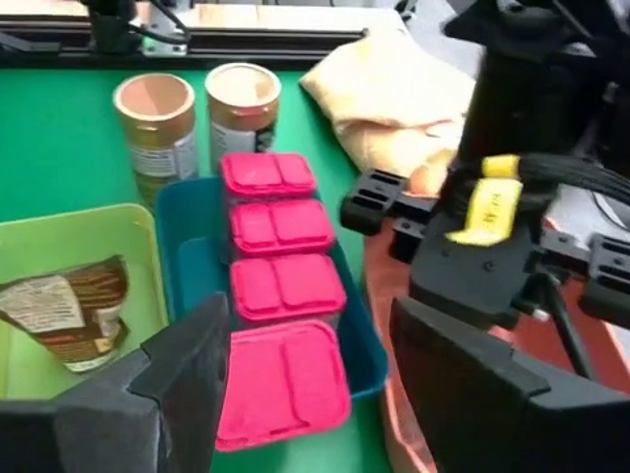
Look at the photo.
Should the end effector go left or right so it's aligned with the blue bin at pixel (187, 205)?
I'm going with left.
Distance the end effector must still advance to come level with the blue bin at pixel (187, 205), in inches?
Around 9.4 in forward.
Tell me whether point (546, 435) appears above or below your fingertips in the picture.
In the picture, point (546, 435) is below the fingertips.
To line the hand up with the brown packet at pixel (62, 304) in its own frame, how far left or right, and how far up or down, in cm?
The gripper should go 14.2 cm left and 7.4 cm down.
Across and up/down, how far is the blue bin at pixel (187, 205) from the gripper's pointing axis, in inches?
The alignment correction needed for the blue bin at pixel (187, 205) in the gripper's own frame is 3.2 in left and 1.6 in down.
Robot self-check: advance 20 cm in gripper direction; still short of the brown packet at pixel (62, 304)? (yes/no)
No
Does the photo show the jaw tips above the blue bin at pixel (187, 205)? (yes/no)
No.
